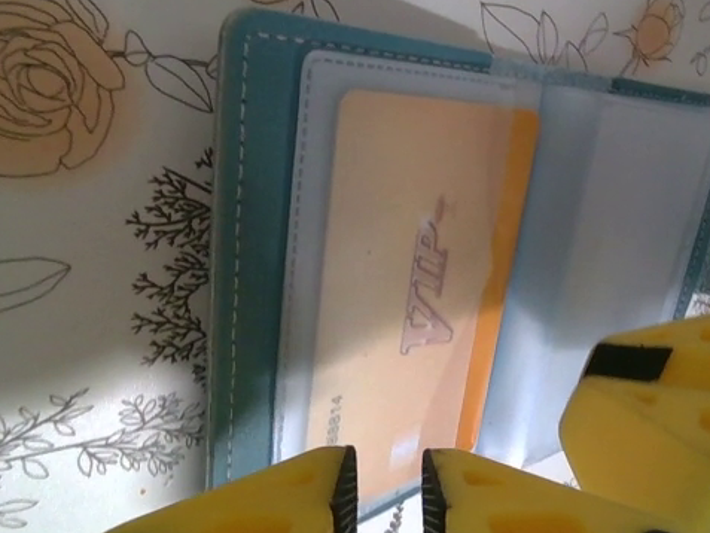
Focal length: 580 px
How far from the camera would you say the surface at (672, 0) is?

It's roughly 143 mm from the lens.

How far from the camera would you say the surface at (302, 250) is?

It's roughly 96 mm from the lens.

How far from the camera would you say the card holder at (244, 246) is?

It's roughly 91 mm from the lens.

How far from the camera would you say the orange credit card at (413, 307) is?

It's roughly 116 mm from the lens.

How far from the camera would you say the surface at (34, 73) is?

It's roughly 84 mm from the lens.

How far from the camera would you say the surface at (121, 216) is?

It's roughly 96 mm from the lens.

